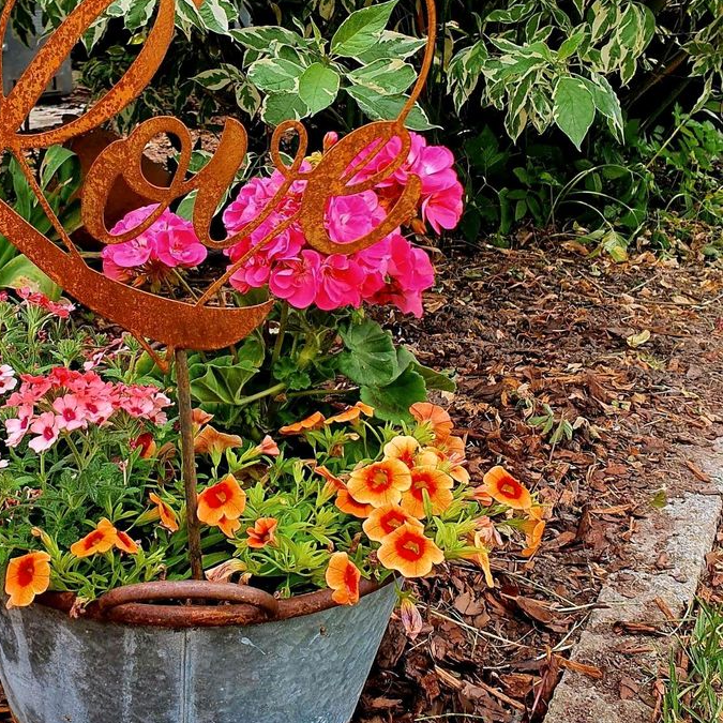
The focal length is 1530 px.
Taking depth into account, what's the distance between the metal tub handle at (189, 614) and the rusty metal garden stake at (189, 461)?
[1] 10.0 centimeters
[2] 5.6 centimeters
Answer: 1
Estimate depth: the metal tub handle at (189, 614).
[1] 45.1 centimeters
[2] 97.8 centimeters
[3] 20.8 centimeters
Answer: 2
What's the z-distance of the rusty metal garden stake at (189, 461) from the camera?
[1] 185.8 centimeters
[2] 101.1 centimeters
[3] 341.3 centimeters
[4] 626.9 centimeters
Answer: 2
